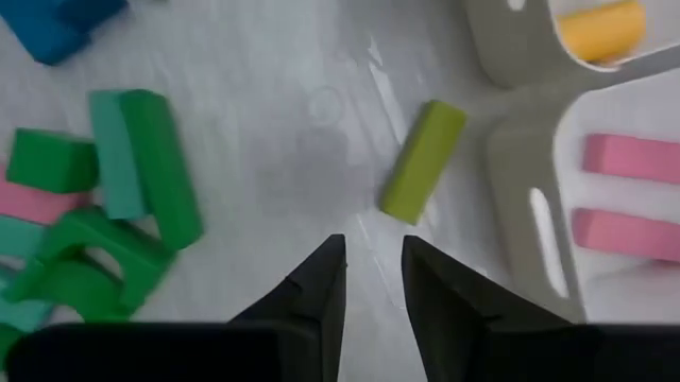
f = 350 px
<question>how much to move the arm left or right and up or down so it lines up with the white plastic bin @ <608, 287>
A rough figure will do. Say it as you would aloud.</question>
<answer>Right by sixteen centimetres, down by eight centimetres</answer>
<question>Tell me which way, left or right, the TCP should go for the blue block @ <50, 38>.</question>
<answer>Left</answer>
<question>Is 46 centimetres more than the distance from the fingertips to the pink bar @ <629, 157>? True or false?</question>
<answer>True</answer>
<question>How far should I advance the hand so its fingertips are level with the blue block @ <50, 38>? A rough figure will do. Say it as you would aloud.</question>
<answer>Eleven centimetres</answer>
